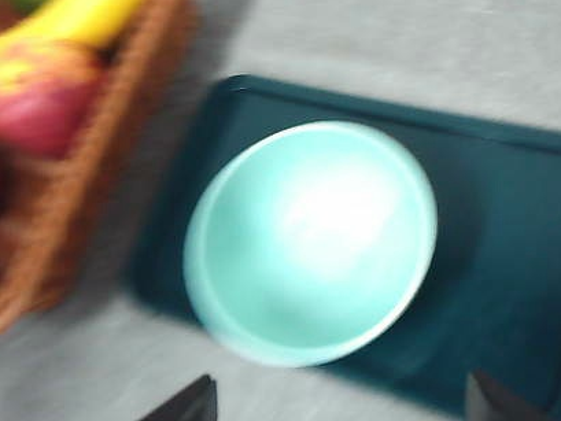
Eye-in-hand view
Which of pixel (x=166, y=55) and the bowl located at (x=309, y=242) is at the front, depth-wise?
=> the bowl located at (x=309, y=242)
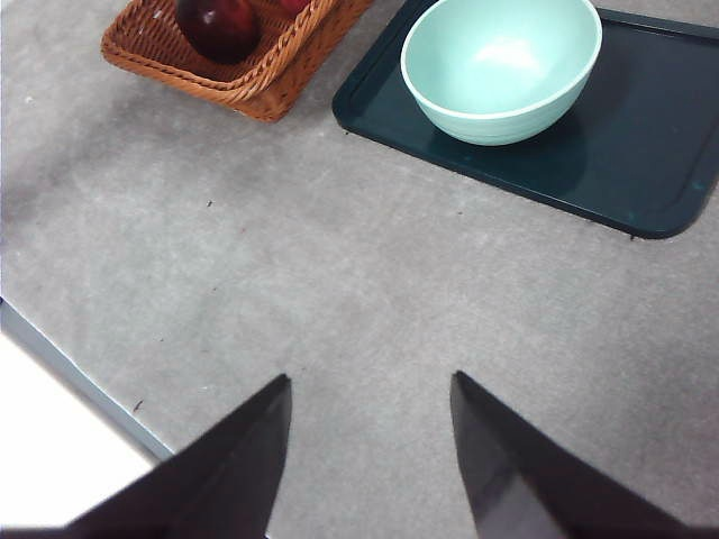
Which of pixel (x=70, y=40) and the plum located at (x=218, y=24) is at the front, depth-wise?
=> the plum located at (x=218, y=24)
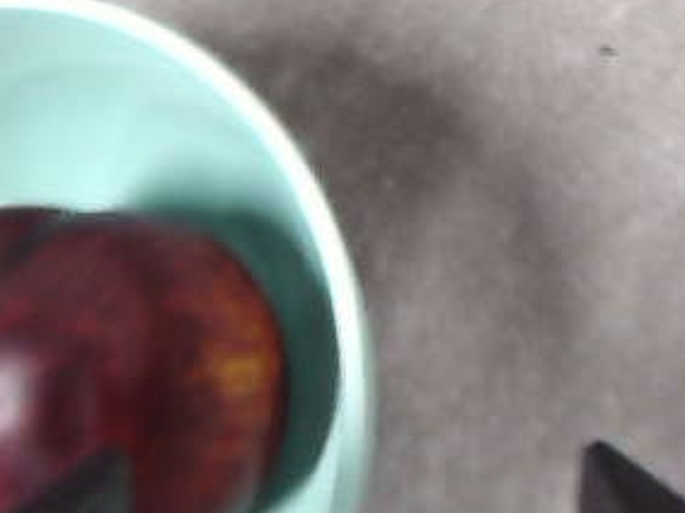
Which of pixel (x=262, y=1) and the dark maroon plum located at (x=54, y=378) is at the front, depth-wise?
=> the dark maroon plum located at (x=54, y=378)
